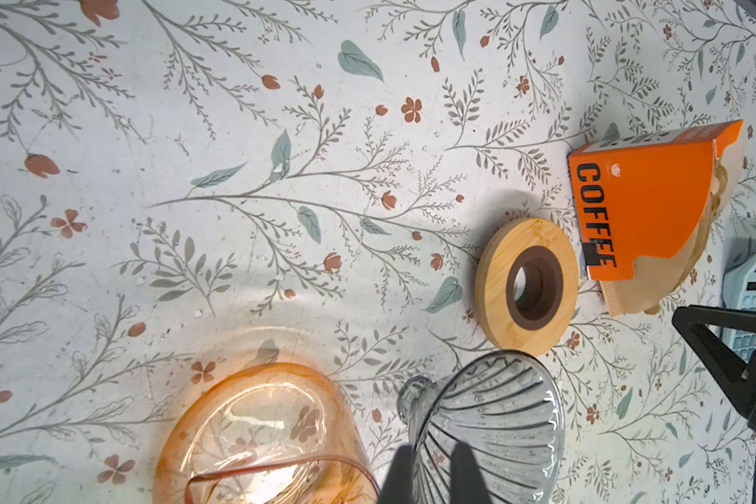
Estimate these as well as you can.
How far do the arm's fingertips sit from the orange cardboard coffee box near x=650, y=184?
A. 0.55 m
B. 0.30 m
Answer: B.
